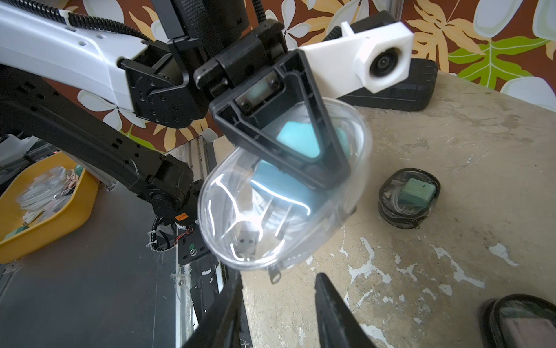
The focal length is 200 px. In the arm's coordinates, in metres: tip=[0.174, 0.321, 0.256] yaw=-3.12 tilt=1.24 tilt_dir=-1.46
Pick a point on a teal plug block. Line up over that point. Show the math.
Teal plug block: at (298, 142)
Going straight down, the gripper lands at: (277, 284)
Gap right in the picture ≈ 0.019 m
Gap up in the picture ≈ 0.051 m
Picture right, in the arm's axes = (cos(yaw), sin(yaw)) = (cos(-3.12), sin(-3.12)) = (-1.000, -0.022)
Picture up, in the arm's axes = (-sin(yaw), cos(yaw)) = (0.022, -1.000)
Move = gap right · picture right + gap up · picture up = 0.019 · (-1.000, -0.022) + 0.051 · (0.022, -1.000) = (-0.018, -0.051) m
New position = tip + move = (0.174, 0.321) + (-0.018, -0.051) = (0.156, 0.270) m
Length of the move = √((-0.018)² + (-0.051)²) = 0.054 m
Lined up already (within 0.02 m)? 0.054 ≥ 0.02, so no
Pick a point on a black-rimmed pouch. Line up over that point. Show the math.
Black-rimmed pouch: at (409, 195)
Going straight down, the gripper lands at: (277, 284)
Gap right in the picture ≈ 0.182 m
Gap up in the picture ≈ 0.180 m
Picture right, in the arm's axes = (cos(yaw), sin(yaw)) = (cos(-3.12), sin(-3.12)) = (-1.000, -0.022)
Picture up, in the arm's axes = (-sin(yaw), cos(yaw)) = (0.022, -1.000)
Move = gap right · picture right + gap up · picture up = 0.182 · (-1.000, -0.022) + 0.180 · (0.022, -1.000) = (-0.178, -0.184) m
New position = tip + move = (0.174, 0.321) + (-0.178, -0.184) = (-0.004, 0.137) m
Length of the move = √((-0.178)² + (-0.184)²) = 0.256 m
Lined up already (within 0.02 m)? 0.256 ≥ 0.02, so no
